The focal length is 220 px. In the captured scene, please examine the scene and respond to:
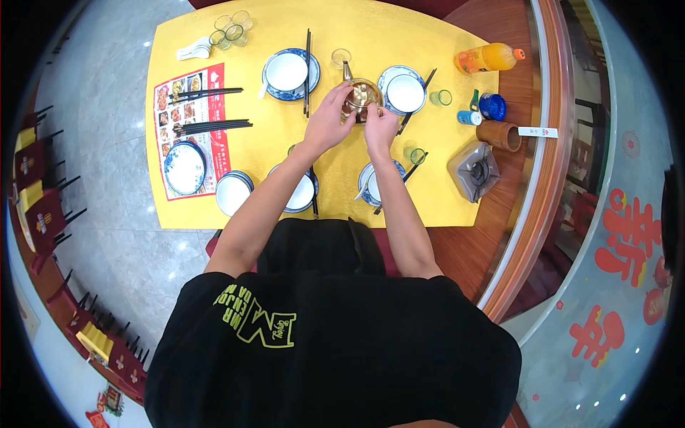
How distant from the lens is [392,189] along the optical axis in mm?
424

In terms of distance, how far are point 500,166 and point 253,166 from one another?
904mm

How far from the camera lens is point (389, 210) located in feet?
1.441

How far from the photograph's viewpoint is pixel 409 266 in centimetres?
41.6

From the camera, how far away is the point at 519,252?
0.586 m

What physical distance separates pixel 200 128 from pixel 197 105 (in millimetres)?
79

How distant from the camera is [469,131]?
25.75 inches

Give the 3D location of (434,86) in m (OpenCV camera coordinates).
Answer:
(0.294, -0.433, 0.569)

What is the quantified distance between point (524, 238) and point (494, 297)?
280 mm

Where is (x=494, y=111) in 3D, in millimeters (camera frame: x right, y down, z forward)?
(571, -409, 608)

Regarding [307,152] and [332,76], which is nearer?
[307,152]

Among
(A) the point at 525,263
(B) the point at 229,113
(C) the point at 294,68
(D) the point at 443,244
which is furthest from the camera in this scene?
(D) the point at 443,244

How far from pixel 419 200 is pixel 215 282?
678 mm

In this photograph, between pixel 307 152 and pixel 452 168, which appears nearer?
pixel 307 152

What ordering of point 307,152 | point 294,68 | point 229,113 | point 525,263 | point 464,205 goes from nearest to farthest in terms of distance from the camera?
point 307,152
point 294,68
point 229,113
point 525,263
point 464,205

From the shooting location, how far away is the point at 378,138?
0.415 metres

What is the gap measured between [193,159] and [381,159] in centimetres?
55.2

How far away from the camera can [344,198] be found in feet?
2.298

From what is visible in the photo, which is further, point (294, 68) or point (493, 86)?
point (493, 86)

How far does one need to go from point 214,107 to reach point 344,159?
444mm

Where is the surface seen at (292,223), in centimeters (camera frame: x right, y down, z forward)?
(-14.3, 1.1, 59.8)

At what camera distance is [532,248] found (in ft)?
1.836

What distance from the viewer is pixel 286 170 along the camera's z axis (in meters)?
0.379
